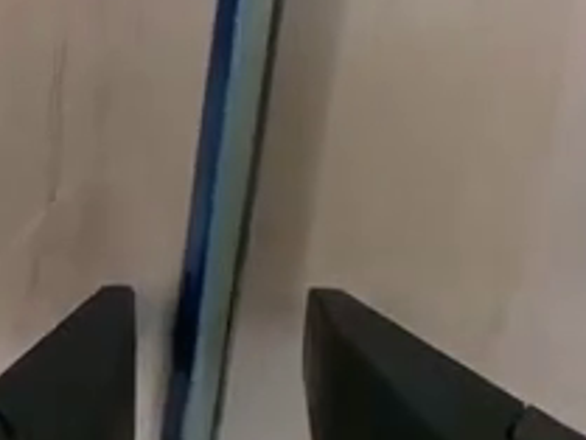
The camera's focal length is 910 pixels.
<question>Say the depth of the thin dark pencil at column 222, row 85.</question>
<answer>11.0 cm</answer>
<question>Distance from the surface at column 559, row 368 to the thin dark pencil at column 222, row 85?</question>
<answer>6.5 cm</answer>
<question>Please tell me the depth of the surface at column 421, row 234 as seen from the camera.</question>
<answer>12.4 cm</answer>
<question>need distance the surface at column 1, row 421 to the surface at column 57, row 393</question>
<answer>0.7 cm</answer>
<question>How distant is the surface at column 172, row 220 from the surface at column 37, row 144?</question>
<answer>1.9 cm</answer>
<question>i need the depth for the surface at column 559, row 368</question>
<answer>13.7 cm</answer>
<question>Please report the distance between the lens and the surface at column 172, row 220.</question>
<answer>11.4 cm</answer>
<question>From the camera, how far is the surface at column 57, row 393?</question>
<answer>7.5 cm</answer>
